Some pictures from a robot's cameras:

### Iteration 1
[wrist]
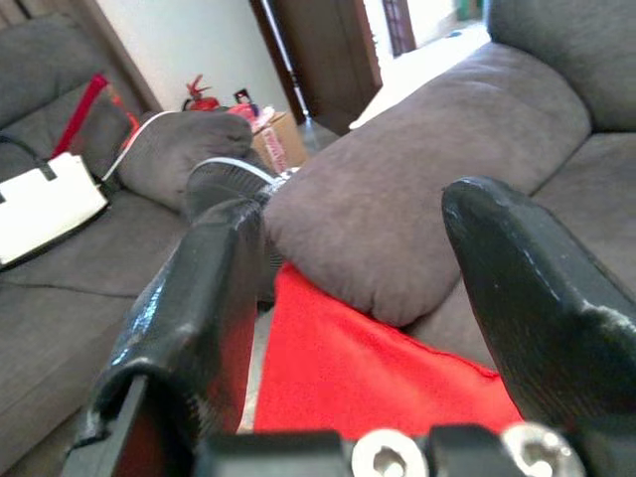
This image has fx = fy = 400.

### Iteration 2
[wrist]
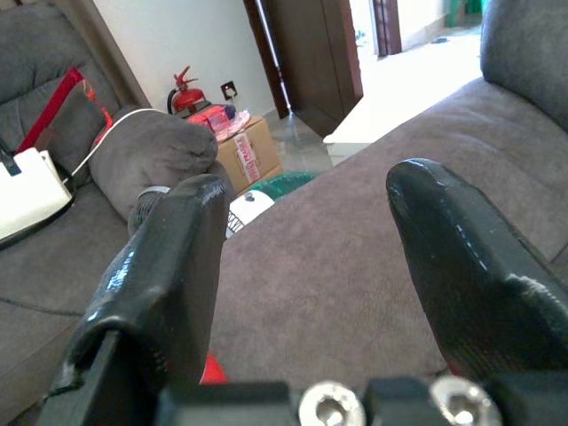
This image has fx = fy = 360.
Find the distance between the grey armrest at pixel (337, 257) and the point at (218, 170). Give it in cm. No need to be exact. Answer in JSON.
{"result_cm": 57}
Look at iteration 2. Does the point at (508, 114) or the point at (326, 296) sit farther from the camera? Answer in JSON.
{"result": "point at (508, 114)"}
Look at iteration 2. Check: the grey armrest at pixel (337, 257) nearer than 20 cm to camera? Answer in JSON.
{"result": false}
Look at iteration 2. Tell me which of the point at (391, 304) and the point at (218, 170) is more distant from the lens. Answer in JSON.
{"result": "point at (218, 170)"}
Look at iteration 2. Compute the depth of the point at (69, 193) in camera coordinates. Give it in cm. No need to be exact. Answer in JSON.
{"result_cm": 103}
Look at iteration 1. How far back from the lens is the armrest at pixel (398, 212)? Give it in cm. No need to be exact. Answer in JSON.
{"result_cm": 50}
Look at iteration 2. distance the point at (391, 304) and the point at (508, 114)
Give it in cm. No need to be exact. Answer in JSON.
{"result_cm": 38}
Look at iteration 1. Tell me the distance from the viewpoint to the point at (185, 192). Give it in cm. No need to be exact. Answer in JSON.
{"result_cm": 88}
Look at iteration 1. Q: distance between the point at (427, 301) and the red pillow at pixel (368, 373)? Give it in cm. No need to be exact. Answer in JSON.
{"result_cm": 11}
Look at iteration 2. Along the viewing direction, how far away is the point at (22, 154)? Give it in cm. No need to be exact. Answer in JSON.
{"result_cm": 97}
